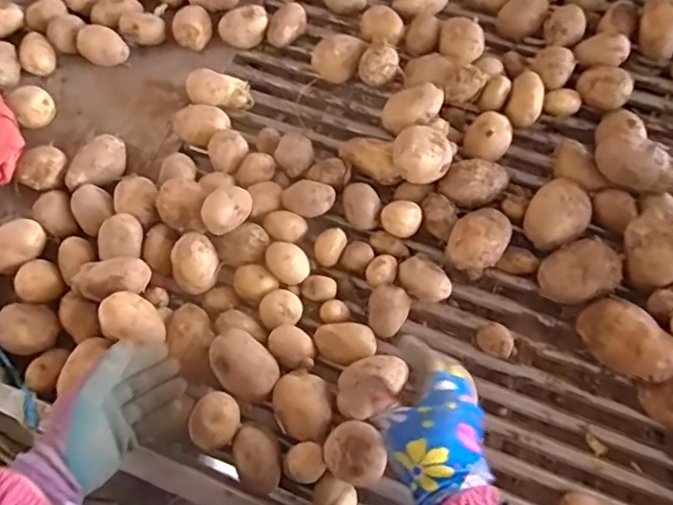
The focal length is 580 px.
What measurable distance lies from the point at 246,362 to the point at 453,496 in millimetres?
256

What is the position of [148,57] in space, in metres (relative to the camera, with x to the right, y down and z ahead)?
(-0.276, -0.285, 0.838)

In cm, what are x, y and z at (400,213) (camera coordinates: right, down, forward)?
(7.3, -4.5, 66.9)

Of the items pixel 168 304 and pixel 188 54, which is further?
pixel 188 54

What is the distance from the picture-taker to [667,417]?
23.16 inches

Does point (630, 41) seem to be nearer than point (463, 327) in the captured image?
No

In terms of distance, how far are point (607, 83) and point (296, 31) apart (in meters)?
0.413

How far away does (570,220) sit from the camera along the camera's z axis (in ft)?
2.142

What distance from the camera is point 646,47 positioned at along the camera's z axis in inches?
30.30

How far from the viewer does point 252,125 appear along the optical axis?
79.0cm

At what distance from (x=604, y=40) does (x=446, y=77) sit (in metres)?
0.212

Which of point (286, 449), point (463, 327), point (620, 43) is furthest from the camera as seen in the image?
point (620, 43)

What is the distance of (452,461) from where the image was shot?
0.446m

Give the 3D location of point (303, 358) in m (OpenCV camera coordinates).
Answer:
(-0.036, 0.114, 0.623)

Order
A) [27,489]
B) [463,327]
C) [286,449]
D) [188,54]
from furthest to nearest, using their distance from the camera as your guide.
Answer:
[188,54]
[463,327]
[286,449]
[27,489]

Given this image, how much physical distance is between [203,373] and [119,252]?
0.171 metres

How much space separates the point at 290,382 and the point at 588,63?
55.8 centimetres

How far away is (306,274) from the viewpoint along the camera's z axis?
660mm

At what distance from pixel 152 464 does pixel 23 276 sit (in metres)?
0.273

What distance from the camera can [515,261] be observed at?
26.44 inches

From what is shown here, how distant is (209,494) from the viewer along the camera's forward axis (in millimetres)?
547

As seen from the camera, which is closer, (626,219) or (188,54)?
(626,219)

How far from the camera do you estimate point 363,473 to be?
21.04 inches
